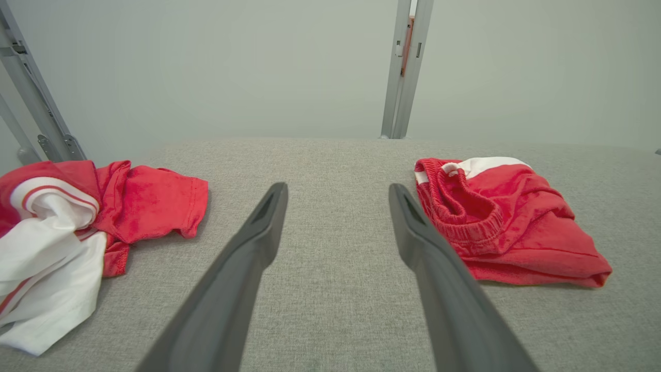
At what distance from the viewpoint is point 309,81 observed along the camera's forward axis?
685mm

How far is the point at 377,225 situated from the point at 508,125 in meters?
0.71

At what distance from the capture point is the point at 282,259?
231 mm

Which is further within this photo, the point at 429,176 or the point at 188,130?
the point at 188,130

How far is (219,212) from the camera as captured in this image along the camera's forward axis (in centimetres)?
28.0

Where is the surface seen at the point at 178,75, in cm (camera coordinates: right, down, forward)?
(-40.7, -27.8, 67.4)

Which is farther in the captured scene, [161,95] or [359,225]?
[161,95]

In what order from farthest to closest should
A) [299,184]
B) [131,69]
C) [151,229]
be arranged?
1. [131,69]
2. [299,184]
3. [151,229]

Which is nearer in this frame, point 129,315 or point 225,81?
point 129,315

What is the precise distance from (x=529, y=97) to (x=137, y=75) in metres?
1.09

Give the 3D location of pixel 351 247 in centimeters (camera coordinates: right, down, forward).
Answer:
(2.2, 6.7, 24.2)

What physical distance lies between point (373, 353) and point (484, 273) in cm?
11.3

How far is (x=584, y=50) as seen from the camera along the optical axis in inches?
24.48

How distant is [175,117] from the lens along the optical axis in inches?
29.10

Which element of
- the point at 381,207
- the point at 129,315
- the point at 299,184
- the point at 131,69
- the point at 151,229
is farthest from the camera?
the point at 131,69

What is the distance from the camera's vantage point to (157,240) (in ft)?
0.81

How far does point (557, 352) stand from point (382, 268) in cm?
13.7

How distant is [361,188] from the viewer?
1.032ft

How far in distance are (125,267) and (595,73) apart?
108.3 cm

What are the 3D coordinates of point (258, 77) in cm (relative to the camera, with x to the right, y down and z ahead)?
(-18.9, -27.2, 67.9)

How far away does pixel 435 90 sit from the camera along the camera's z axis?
2.257ft

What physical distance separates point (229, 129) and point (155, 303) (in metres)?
0.64

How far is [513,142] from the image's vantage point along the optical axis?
1.527 feet
